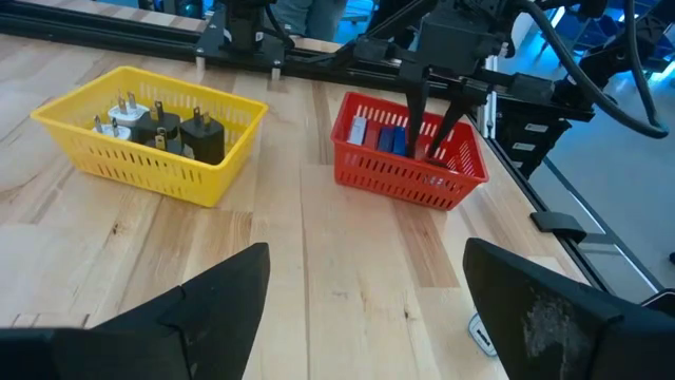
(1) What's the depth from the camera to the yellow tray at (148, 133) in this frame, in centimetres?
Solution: 29.3
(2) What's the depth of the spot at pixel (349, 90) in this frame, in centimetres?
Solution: 53.5
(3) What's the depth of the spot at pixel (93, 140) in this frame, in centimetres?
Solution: 25.9
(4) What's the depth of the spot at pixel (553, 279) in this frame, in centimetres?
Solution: 7.6
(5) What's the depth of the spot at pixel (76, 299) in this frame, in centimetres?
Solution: 21.7
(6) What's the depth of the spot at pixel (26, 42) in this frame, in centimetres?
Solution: 44.2
